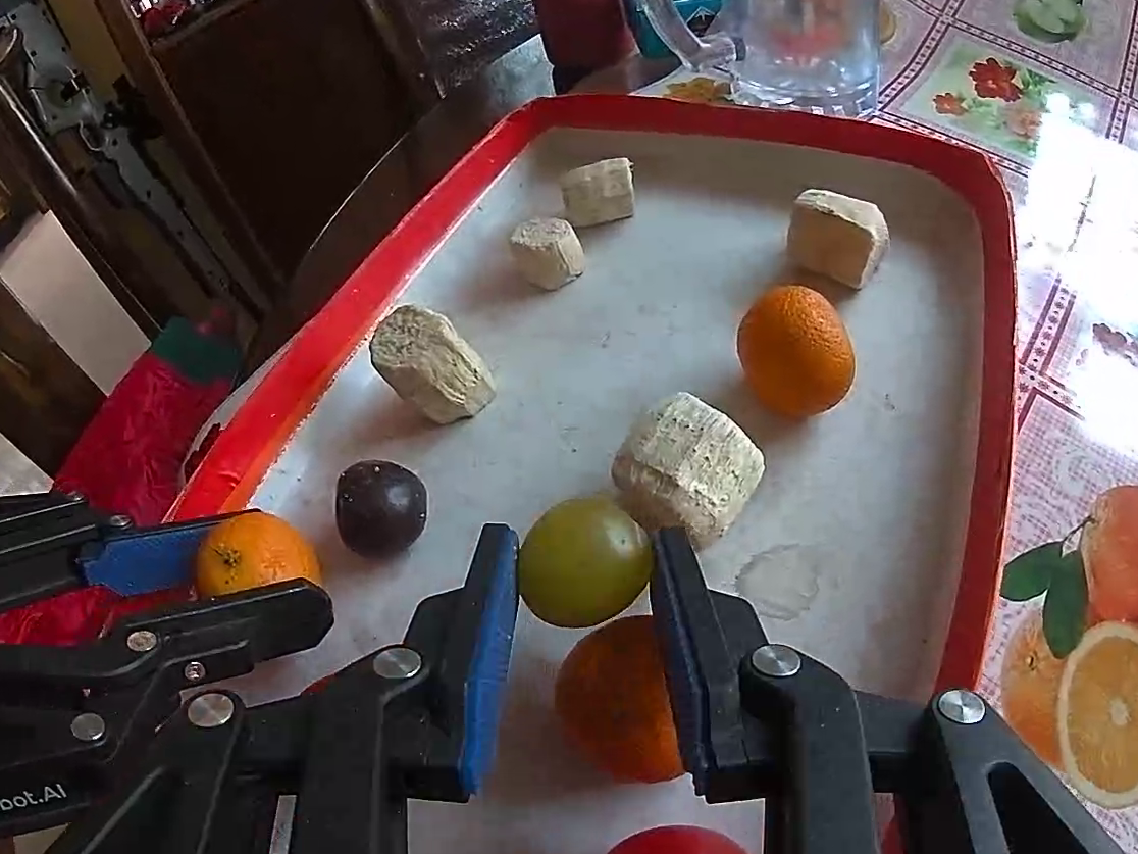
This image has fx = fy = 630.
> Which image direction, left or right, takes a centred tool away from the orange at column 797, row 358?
left
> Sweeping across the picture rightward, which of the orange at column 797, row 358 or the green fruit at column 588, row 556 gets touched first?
the green fruit
